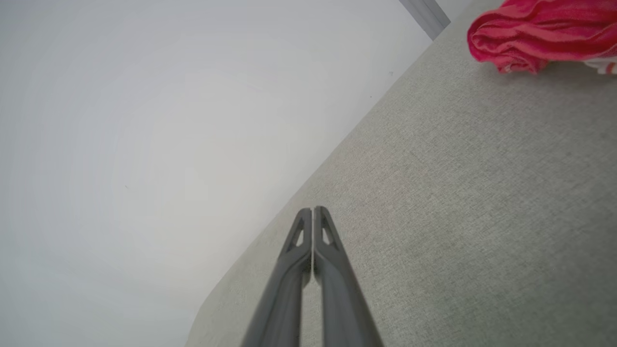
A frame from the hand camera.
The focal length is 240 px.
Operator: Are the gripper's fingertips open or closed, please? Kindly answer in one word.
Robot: Closed
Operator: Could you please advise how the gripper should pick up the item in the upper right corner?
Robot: Pinch a raised fold of the soft fabric gently and lift it slowly so it doesn't slip.
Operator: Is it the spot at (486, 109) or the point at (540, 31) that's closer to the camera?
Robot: Looks like the point at (540, 31).
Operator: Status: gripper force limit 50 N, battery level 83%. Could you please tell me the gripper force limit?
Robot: 50 N
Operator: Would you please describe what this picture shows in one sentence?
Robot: A grey two-fingered gripper points over a plain grey surface beside a pale wall, with a bunched pinkish-red cloth at the upper right.
